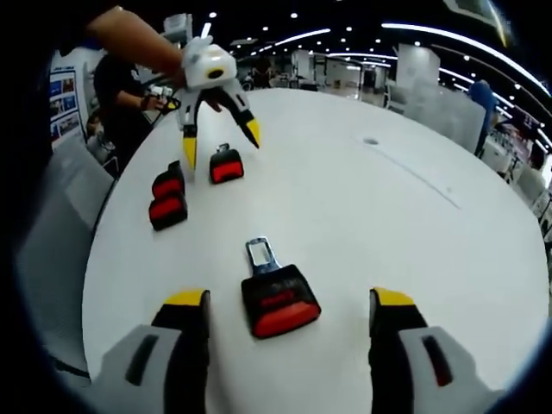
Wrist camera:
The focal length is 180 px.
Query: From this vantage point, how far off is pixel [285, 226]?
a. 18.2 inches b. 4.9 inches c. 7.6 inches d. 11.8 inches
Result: c
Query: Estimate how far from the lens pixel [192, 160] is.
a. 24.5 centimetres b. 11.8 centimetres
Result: a
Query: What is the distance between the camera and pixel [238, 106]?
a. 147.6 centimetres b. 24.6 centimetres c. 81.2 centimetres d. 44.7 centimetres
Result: b
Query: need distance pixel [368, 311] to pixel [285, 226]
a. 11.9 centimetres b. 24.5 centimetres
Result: a
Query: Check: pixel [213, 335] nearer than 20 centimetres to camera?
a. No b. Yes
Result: b
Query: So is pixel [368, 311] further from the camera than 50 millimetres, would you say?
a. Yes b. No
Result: a
